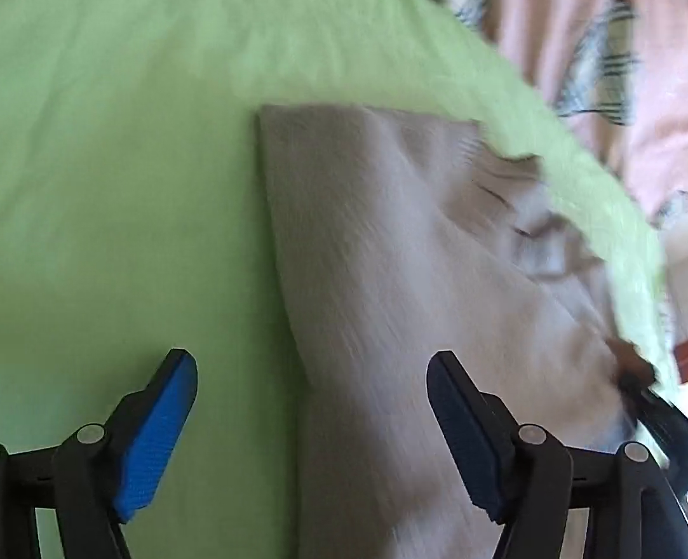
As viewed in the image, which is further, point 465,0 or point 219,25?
point 465,0

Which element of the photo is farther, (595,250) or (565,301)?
(595,250)

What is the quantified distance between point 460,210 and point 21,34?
0.242 meters

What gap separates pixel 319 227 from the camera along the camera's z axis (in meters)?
0.139

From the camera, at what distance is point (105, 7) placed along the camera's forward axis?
0.115 metres

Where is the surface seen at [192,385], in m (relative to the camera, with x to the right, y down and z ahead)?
(-0.043, 0.031, 0.105)

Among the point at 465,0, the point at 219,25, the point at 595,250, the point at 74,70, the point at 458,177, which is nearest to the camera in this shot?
the point at 74,70

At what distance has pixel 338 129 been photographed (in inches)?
6.12

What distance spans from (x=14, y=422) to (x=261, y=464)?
0.251ft

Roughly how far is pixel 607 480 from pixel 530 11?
1.425ft

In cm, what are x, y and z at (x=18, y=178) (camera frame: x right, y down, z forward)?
(-10.1, -3.0, 8.7)

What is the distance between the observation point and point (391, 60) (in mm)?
241

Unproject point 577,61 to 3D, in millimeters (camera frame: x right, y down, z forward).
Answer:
(297, -259, 367)

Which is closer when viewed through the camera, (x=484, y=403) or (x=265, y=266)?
(x=484, y=403)

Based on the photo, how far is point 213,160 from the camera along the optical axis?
13.5 centimetres

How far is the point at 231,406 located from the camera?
0.115m

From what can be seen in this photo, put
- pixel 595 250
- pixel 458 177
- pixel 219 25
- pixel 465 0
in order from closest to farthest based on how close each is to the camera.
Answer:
pixel 219 25, pixel 458 177, pixel 465 0, pixel 595 250

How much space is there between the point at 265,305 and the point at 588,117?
57.1 centimetres

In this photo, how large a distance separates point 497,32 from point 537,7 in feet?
0.189

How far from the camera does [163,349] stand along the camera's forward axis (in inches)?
4.22

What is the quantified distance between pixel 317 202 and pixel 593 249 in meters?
0.439

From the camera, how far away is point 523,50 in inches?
14.33

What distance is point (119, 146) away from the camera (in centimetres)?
11.2
